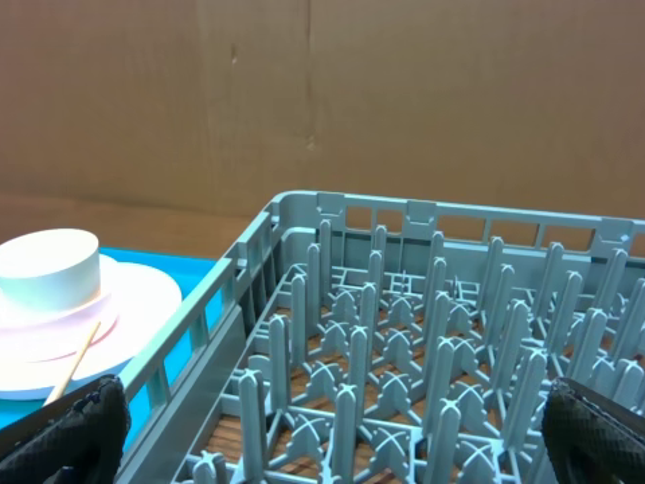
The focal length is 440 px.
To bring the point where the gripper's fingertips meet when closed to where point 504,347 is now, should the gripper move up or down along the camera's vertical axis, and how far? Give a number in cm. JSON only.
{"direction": "down", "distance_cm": 4.3}

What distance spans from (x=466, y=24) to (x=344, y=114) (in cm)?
17.9

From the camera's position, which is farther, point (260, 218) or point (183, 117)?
point (183, 117)

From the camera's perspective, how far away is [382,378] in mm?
332

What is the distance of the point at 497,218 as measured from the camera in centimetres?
42.0

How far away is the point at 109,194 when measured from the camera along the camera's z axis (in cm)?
70.8

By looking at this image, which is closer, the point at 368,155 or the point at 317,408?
the point at 317,408

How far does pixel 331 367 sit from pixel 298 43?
409mm

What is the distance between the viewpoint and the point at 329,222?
450 millimetres

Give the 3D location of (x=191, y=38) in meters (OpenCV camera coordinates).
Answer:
(-0.172, -0.269, 0.576)

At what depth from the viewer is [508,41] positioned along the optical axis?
49.8 centimetres

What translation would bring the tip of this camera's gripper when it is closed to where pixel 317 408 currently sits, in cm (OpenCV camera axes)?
(-0.6, 9.0, 23.2)

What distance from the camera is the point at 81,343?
34.6cm

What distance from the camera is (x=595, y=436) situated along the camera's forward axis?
7.5cm

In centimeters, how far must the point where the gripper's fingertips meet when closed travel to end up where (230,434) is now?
24.7

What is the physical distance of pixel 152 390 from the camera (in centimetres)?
25.1

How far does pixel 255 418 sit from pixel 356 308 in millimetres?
181

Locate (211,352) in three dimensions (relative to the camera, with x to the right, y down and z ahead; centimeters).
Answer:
(-7.8, 7.9, 31.2)

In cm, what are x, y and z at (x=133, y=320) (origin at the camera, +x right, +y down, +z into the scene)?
(-16.4, 6.8, 38.2)

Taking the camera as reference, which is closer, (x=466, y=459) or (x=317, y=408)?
(x=466, y=459)

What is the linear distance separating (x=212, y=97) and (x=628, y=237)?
20.50 inches

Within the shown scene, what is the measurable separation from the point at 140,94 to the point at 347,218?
371 millimetres

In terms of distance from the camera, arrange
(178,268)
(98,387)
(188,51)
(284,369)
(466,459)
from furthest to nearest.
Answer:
(188,51)
(178,268)
(284,369)
(466,459)
(98,387)

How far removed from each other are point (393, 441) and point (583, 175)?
44.7 centimetres

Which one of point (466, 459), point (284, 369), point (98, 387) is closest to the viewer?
point (98, 387)

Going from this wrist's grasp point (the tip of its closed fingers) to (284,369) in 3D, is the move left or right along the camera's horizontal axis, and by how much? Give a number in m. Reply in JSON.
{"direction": "left", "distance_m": 0.028}

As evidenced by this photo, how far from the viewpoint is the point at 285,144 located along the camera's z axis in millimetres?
608
